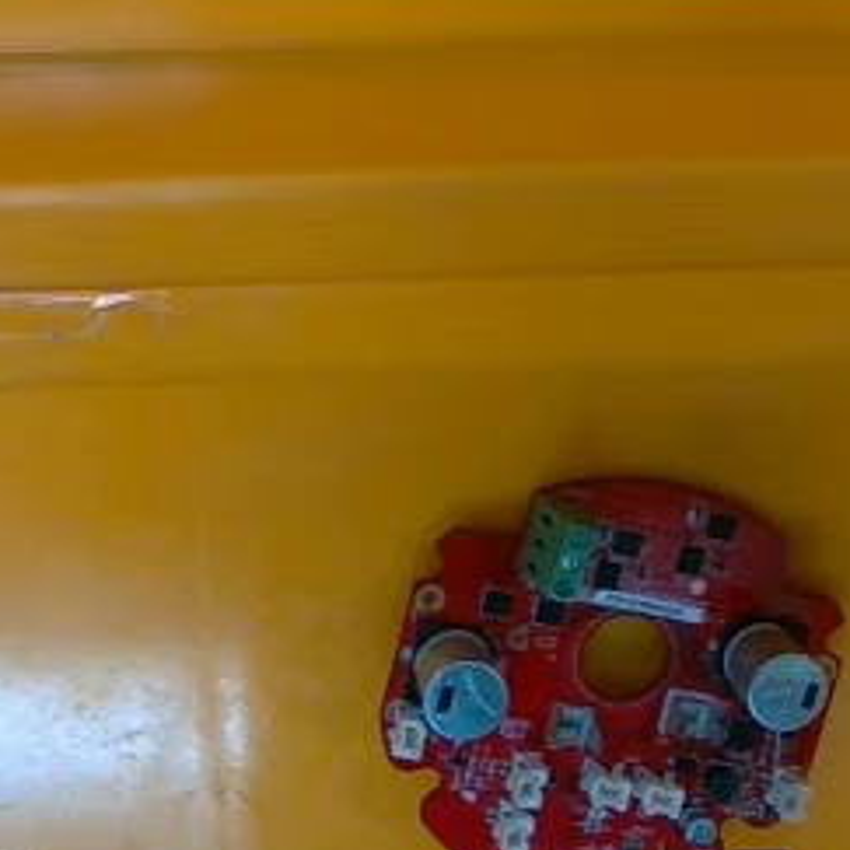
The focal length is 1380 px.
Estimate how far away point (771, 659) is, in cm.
26.4
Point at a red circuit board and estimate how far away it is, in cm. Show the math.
Position in the image: (554, 781)
Edges: (400, 641), (820, 737)
Span in pixels = √((820 − 400)² + (737 − 641)²) = 431 px
True span ≈ 8.9 cm
Depth = focal length × true span / span in pixels = 1380 × 8.9 / 431 = 28.5 cm
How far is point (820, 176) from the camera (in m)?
0.185
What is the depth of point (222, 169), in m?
0.187
